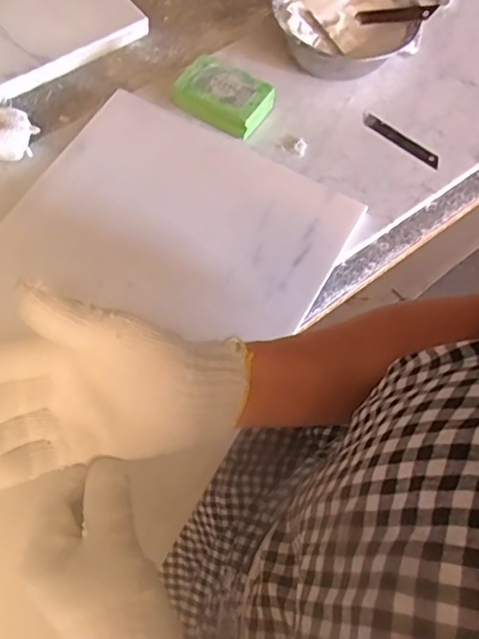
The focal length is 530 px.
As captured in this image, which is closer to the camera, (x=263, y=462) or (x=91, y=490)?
(x=91, y=490)

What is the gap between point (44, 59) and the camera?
0.631m

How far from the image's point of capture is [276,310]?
0.506 metres

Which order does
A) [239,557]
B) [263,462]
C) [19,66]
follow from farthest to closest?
[19,66]
[263,462]
[239,557]

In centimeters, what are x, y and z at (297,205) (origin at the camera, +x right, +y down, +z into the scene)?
(5.5, -10.7, 55.3)

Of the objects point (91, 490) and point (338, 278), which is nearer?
point (91, 490)

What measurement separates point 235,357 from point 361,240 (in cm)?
30.0

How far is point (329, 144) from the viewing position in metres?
0.621

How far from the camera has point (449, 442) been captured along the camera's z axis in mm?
191

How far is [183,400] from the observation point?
28.9 cm

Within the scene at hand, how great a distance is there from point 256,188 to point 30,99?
0.289 m

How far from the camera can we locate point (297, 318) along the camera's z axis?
1.667 ft

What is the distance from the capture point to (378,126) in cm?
64.0

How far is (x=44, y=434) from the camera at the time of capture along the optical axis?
0.293 m

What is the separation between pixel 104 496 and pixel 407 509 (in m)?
0.172

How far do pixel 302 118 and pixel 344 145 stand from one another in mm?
55

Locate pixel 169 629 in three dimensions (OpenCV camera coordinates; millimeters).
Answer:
(-38, 167, 260)

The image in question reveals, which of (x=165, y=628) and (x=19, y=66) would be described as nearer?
(x=165, y=628)

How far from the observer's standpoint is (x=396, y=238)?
58.1 cm

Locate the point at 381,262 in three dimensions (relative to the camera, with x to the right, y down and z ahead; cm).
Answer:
(14.4, -5.2, 57.0)

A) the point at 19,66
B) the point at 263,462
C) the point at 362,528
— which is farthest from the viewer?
the point at 19,66

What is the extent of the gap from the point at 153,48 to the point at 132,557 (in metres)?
0.620

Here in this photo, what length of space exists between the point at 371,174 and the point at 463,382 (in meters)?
0.434
